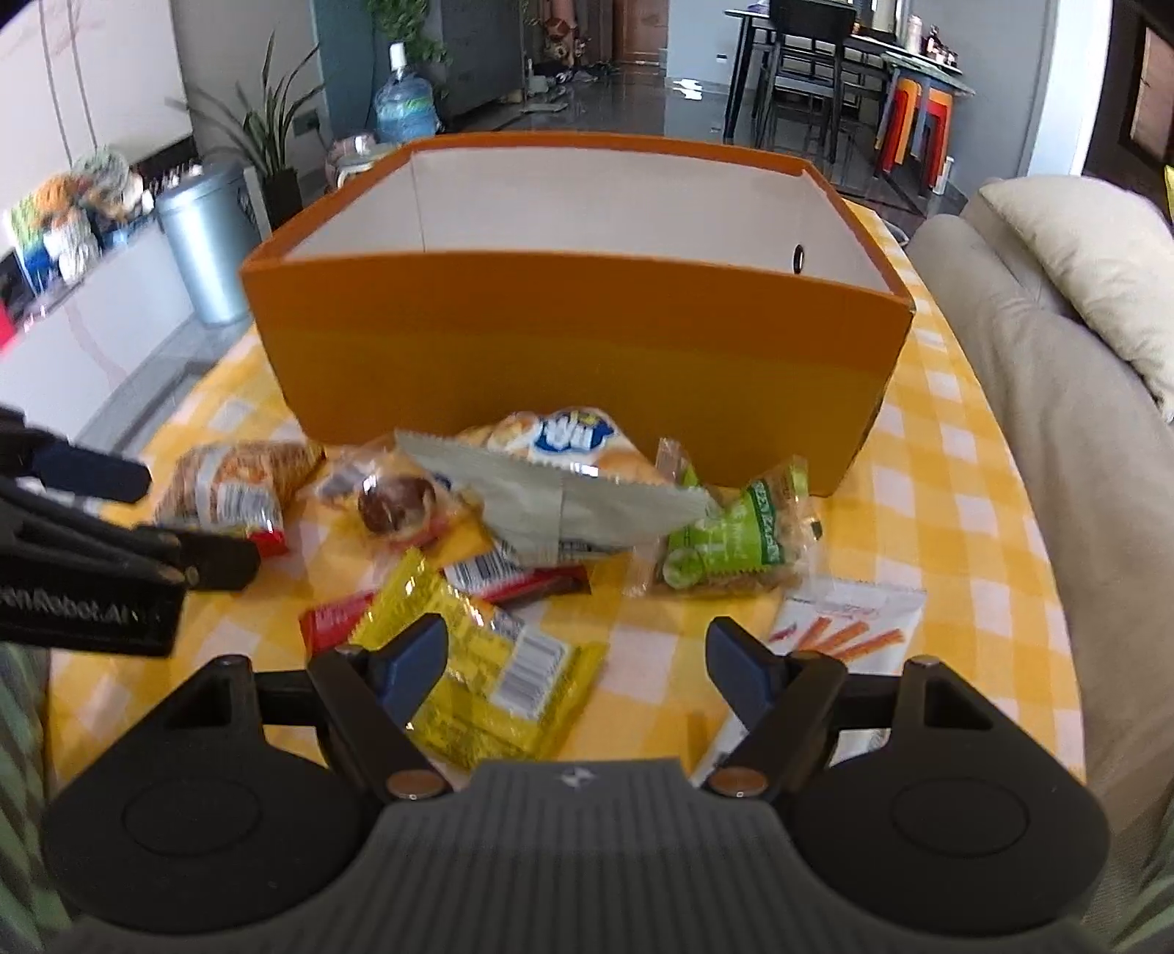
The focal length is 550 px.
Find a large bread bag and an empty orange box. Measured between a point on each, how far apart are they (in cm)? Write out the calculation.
Large bread bag: at (580, 478), depth ≈ 18.1 cm
Empty orange box: at (572, 353), depth ≈ 22.5 cm
Offset across the image ≈ 5.4 cm
Depth offset = 22.5 - 18.1 = 4.4 cm
Total distance = √(offset across the image² + depth offset²) = √(5.4² + 4.4²) = 7.0 cm
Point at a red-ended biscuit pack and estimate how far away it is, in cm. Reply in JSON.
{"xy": [235, 478], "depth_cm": 21.6}
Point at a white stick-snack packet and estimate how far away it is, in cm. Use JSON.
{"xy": [844, 624], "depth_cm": 20.6}
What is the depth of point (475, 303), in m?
0.211
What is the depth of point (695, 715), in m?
0.200
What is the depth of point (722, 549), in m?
0.221
